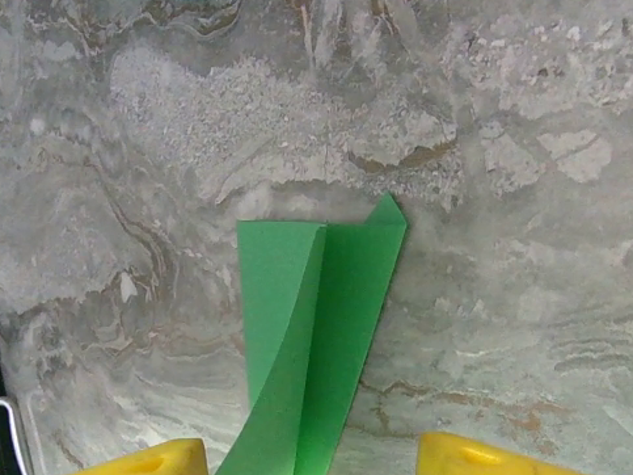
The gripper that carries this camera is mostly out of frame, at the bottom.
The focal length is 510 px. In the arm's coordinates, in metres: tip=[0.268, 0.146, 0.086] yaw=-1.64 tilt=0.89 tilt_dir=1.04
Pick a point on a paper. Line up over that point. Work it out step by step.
Paper: at (315, 280)
Going straight down, the gripper lands at: (502, 376)
Gap right in the image ≈ -0.064 m
Gap up in the image ≈ 0.024 m
Image right, in the arm's axes = (cos(yaw), sin(yaw)) = (cos(-1.64), sin(-1.64)) = (-0.069, -0.998)
Image up, in the arm's axes = (-sin(yaw), cos(yaw)) = (0.998, -0.069)
Move = gap right × image right + gap up × image up = -0.064 × (-0.069, -0.998) + 0.024 × (0.998, -0.069) = (0.028, 0.062) m
Goal = tip + move = (0.268, 0.146) + (0.028, 0.062) = (0.296, 0.208) m
Length of the move = √(0.028² + 0.062²) = 0.068 m
Already lined up (within 0.02 m)? 0.068 ≥ 0.02, so no
